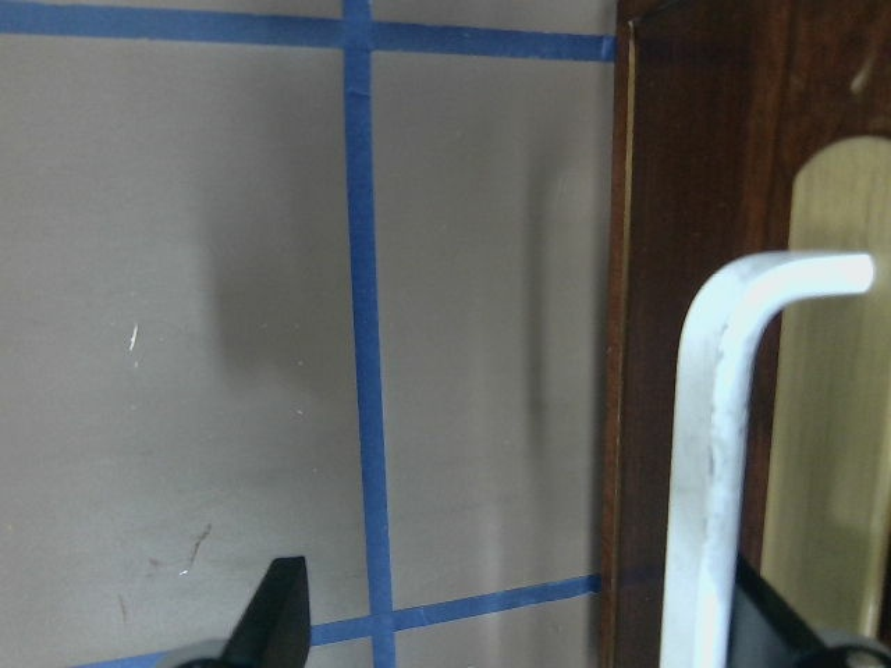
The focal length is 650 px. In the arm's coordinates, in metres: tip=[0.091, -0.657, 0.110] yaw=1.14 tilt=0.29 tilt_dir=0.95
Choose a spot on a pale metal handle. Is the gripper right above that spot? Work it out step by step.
Pale metal handle: at (710, 446)
Where the gripper would land: (405, 433)
Error right in the image ≈ 0.034 m
Error up in the image ≈ 0.039 m, after correcting for the viewing angle (in raw pixels, the point is below the landing spot)
Image right, in the arm's axes = (cos(yaw), sin(yaw)) = (cos(1.14), sin(1.14)) = (0.418, 0.909)
Image up, in the arm's axes = (-sin(yaw), cos(yaw)) = (-0.909, 0.418)
Move = error right · image right + error up · image up = 0.034 · (0.418, 0.909) + 0.039 · (-0.909, 0.418) = (-0.021, 0.047) m
Target = tip + move = (0.091, -0.657) + (-0.021, 0.047) = (0.070, -0.610) m
Distance to move = √((-0.021)² + 0.047²) = 0.051 m
Lined up (within 0.02 m)? 0.051 ≥ 0.02, so no
